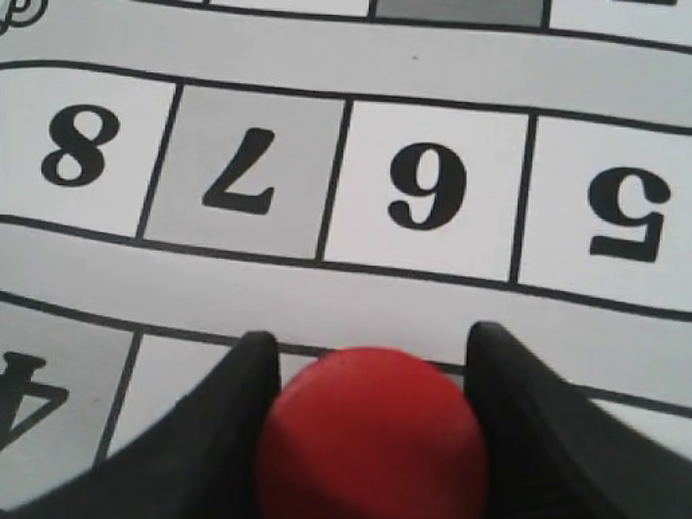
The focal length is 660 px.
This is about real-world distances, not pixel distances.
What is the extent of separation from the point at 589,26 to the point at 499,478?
12.3cm

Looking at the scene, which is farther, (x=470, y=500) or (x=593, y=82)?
(x=593, y=82)

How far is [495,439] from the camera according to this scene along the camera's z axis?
0.100 m

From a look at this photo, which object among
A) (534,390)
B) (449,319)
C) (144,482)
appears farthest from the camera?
(449,319)

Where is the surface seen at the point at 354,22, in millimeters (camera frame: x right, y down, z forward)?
(2, -65, 177)

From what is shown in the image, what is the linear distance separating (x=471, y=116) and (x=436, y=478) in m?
0.100

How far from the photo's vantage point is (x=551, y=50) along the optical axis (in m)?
0.170

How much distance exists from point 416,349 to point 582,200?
0.054 meters

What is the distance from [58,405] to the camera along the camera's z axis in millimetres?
160

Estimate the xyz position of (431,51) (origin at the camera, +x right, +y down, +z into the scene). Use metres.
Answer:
(0.023, -0.055, 0.173)

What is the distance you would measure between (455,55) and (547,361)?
8.1cm

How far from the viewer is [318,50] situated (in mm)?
176

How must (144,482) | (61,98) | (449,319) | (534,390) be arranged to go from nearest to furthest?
(144,482)
(534,390)
(449,319)
(61,98)

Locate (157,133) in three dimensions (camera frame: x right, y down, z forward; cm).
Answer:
(-5.0, -3.4, 17.5)

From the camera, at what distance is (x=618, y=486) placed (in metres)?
0.066

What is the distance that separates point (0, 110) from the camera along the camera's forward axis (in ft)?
0.594

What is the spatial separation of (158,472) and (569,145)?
0.422ft

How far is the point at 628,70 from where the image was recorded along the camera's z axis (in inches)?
6.54

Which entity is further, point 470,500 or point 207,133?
point 207,133

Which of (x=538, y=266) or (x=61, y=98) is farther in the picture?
(x=61, y=98)

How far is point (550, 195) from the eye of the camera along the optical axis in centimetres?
16.1

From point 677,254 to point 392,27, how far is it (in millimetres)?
91

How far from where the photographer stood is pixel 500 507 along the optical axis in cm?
10.0
